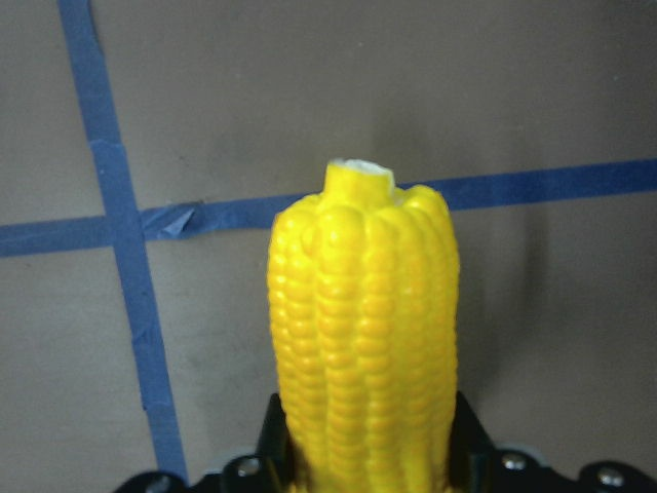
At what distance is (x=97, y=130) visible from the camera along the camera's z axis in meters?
0.140

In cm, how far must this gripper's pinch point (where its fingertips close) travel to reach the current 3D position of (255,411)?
3.8

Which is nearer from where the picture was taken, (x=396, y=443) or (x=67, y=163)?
(x=396, y=443)

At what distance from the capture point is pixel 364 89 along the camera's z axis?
138mm

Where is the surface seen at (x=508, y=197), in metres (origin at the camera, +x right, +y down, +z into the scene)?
(0.055, -0.015, 0.146)

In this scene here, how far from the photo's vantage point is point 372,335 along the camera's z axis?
10.3 cm

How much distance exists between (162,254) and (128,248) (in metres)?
0.011

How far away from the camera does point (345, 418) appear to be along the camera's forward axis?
111mm

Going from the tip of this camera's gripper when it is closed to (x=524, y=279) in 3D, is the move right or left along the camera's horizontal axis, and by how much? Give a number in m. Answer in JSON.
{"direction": "right", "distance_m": 0.050}

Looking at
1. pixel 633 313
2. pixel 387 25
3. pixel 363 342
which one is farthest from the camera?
pixel 633 313

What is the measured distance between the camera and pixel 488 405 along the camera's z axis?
0.163 m

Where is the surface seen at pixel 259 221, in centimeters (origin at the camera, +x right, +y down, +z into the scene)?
(-2.2, -0.8, 14.7)

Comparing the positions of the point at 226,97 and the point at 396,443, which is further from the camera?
the point at 226,97

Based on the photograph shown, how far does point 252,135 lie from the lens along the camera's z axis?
141 mm

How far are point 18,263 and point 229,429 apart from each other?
0.287 ft

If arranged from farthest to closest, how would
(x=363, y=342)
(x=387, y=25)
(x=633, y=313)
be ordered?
(x=633, y=313)
(x=387, y=25)
(x=363, y=342)

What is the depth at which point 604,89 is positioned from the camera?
0.139 metres

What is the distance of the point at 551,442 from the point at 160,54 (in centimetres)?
18.0

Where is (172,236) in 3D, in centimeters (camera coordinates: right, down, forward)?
(-4.9, -0.4, 14.8)

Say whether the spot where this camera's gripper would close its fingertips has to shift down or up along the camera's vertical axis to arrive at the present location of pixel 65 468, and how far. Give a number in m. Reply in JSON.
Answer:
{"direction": "down", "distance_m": 0.021}

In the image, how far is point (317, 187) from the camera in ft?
0.476

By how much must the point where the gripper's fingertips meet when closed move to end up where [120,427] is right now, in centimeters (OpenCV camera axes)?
(-8.5, 0.5, 0.5)

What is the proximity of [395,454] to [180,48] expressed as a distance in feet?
0.401

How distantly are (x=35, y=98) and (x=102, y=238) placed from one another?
0.146ft

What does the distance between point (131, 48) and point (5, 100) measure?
4.1 cm

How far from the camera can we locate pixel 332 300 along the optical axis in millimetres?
104

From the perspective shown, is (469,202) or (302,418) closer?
(302,418)
